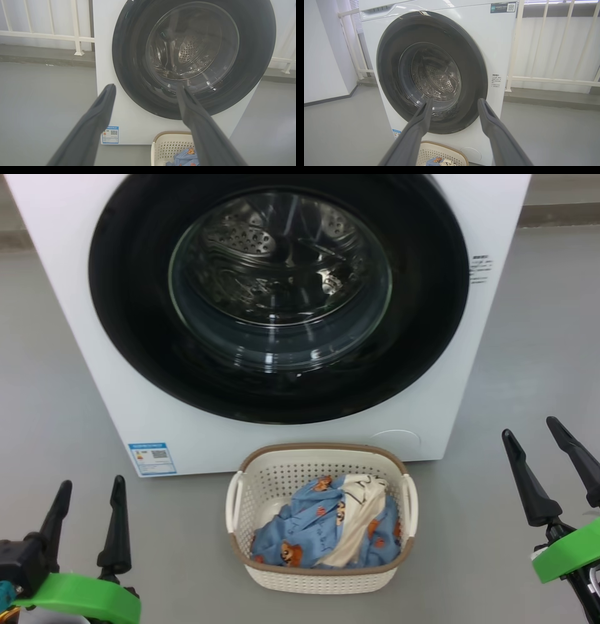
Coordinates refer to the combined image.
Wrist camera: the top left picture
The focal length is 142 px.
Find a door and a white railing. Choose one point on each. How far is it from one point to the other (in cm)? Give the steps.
Door: at (132, 55), depth ≈ 42.6 cm
White railing: at (24, 33), depth ≈ 124.2 cm
Difference in the image plane ≈ 112.6 cm
Depth difference = 124.2 − 42.6 = 81.6 cm
Distance = √(difference in the image plane² + depth difference²) = √(112.6² + 81.6²) = 139.1 cm
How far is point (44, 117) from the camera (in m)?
0.743
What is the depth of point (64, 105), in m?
0.841
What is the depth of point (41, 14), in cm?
120.2
